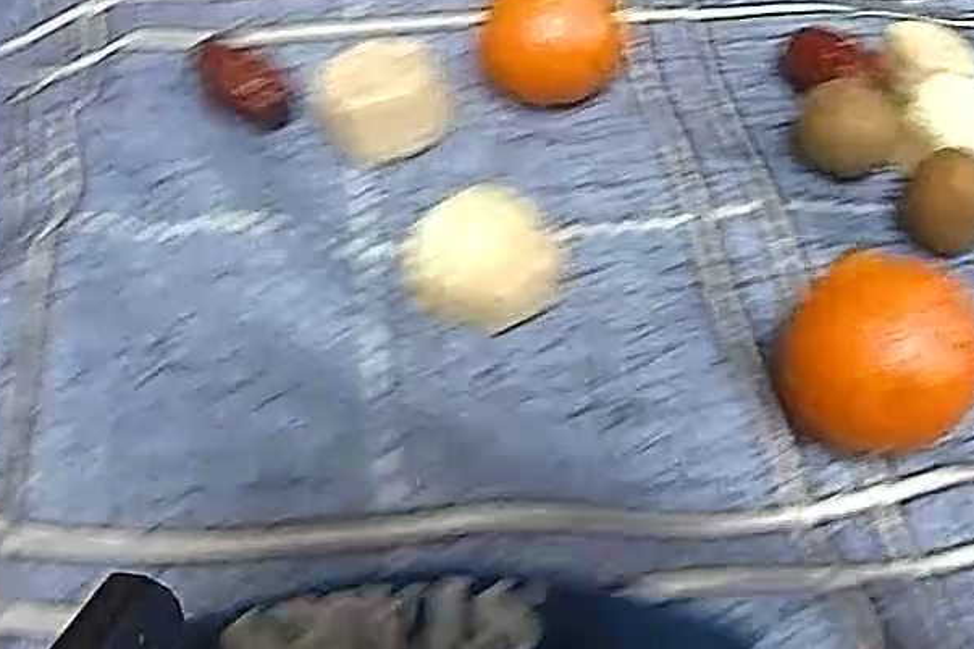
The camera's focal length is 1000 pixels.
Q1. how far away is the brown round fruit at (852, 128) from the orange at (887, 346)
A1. 69 millimetres

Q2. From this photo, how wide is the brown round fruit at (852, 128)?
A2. 23 millimetres

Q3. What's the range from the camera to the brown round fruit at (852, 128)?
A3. 209 millimetres

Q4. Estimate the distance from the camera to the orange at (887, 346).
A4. 156 millimetres

